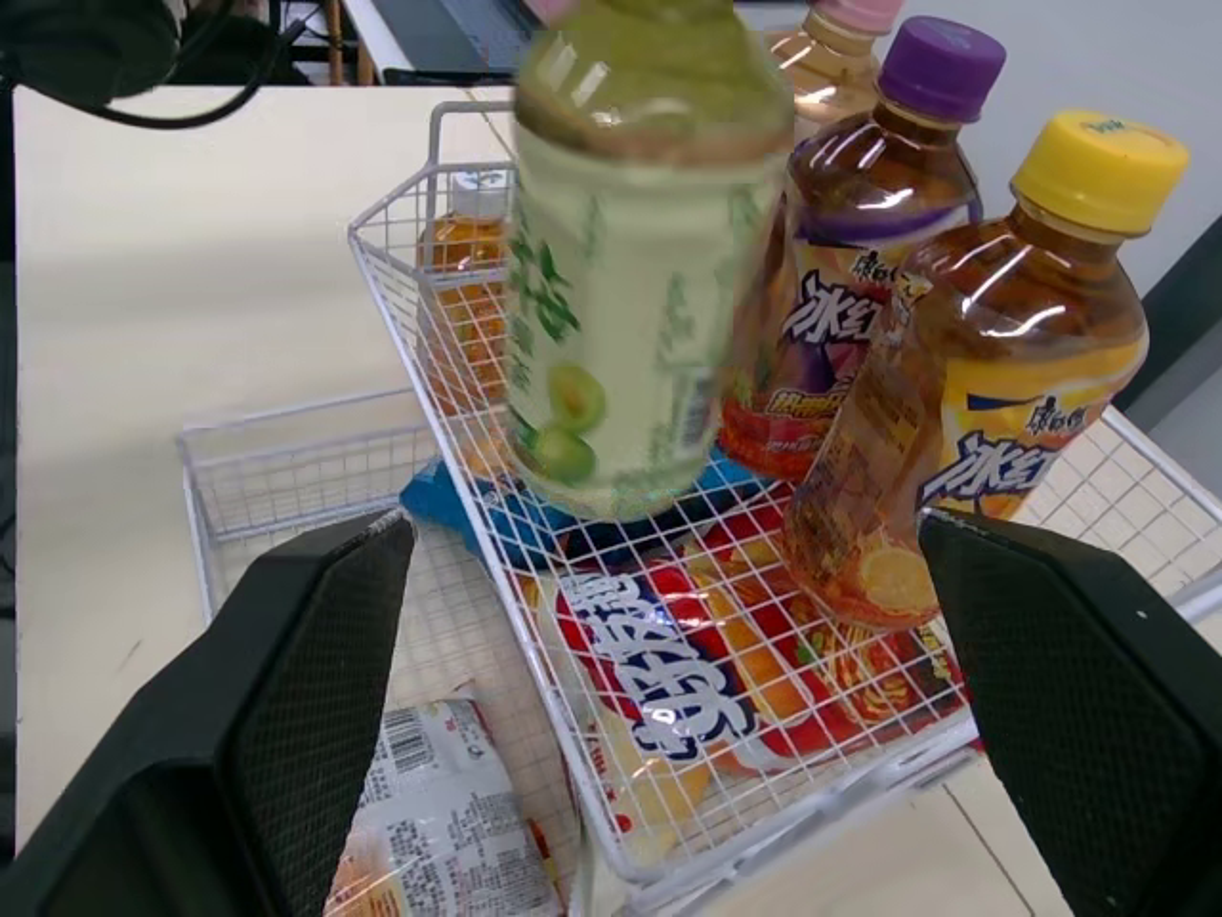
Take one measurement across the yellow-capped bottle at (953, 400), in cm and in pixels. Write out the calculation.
True size ≈ 17.6 cm
Opposite edges: (801, 587), (1168, 138)
Apparent size = sqrt((1168 - 801)^2 + (587 - 138)^2) = 580 px
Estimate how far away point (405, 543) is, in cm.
10.0
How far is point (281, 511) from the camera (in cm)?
40.7
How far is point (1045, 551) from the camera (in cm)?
7.8
